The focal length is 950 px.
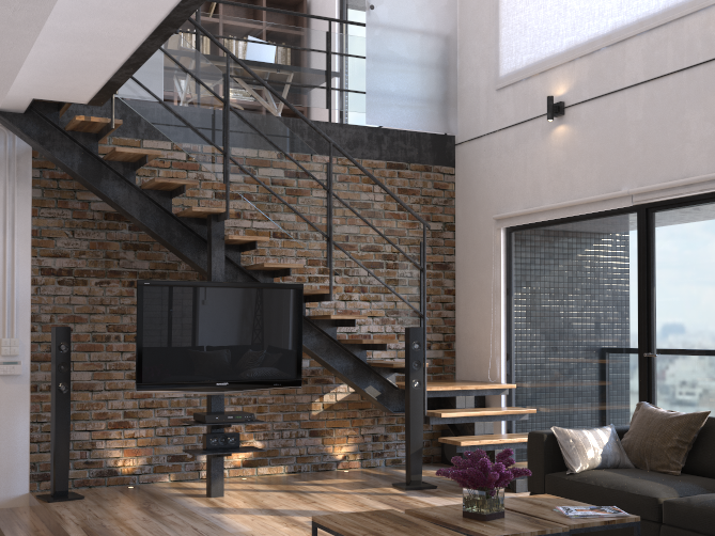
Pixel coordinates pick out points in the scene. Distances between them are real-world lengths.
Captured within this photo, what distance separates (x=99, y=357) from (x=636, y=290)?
3.95 meters

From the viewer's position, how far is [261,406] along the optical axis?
25.1 ft

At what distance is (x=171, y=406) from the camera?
7316 mm

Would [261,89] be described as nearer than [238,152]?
No

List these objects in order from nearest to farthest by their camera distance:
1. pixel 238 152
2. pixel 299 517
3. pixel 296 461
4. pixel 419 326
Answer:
pixel 299 517 → pixel 238 152 → pixel 419 326 → pixel 296 461

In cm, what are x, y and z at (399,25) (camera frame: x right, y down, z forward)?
(36, -212, 839)

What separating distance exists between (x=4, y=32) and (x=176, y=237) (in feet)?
11.9

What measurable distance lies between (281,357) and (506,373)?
215 cm

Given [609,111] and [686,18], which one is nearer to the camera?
[686,18]

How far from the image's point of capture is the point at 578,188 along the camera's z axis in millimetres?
7112

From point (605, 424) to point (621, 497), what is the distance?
6.74 feet

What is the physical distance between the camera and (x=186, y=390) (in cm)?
642

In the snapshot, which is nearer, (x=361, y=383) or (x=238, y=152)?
(x=238, y=152)

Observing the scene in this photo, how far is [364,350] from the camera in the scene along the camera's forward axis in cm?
751

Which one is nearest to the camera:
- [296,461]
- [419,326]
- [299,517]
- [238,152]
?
[299,517]

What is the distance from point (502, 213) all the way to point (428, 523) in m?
4.39

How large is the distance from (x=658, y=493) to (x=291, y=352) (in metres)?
2.92

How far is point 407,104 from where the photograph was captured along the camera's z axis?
838cm

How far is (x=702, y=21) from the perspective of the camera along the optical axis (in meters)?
6.11

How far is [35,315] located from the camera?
6.91 m

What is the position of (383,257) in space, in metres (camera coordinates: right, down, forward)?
(0.19, -0.07, 7.15)

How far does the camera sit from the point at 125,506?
6.25 m

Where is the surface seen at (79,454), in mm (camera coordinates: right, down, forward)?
(-2068, 1388, 6979)
